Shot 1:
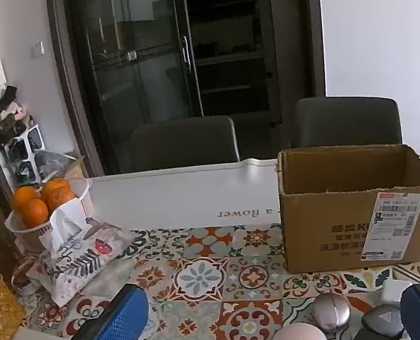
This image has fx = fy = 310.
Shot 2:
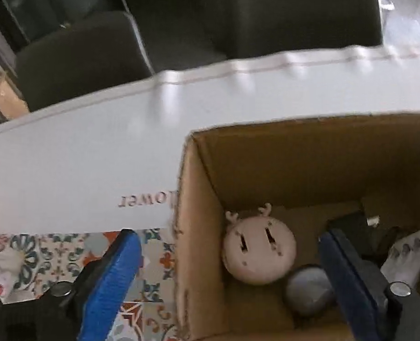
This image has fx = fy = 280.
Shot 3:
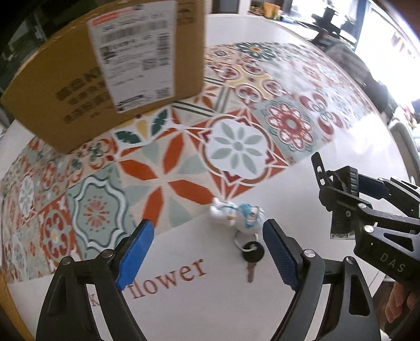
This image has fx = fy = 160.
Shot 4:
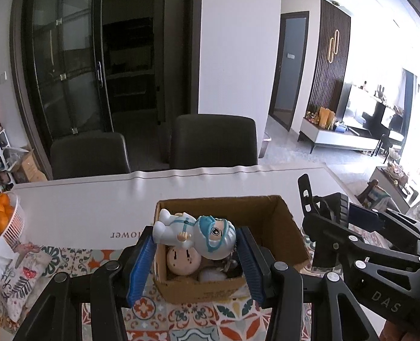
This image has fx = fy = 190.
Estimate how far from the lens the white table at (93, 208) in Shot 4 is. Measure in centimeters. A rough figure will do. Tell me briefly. 47cm.
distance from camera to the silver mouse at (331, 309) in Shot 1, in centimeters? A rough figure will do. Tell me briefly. Depth: 35cm.
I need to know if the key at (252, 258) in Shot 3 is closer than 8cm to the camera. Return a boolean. false
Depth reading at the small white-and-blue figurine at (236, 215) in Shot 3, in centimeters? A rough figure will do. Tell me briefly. Estimated at 14cm.
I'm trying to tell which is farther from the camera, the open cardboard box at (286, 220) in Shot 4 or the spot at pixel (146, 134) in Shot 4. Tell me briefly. The spot at pixel (146, 134) in Shot 4 is deeper.
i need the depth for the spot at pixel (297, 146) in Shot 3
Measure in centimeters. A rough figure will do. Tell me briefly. I'd say 19cm.
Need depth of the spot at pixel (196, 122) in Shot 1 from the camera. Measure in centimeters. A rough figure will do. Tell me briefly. Maybe 96cm.
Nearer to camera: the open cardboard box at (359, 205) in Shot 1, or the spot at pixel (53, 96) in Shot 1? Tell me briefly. The open cardboard box at (359, 205) in Shot 1, it seems.
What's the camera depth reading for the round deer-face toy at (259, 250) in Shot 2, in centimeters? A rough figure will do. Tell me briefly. Close to 26cm.
